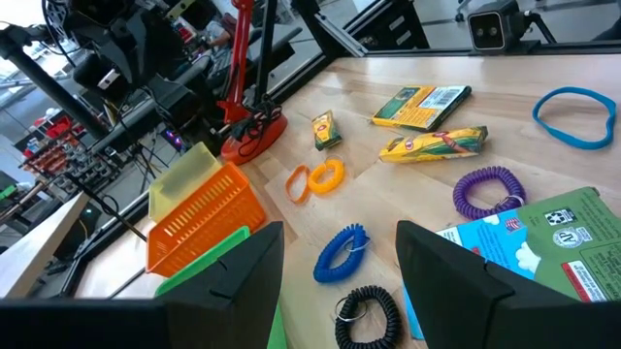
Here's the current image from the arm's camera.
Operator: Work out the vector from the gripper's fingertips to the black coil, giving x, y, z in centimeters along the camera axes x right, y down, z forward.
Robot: (3.1, 6.5, 11.9)
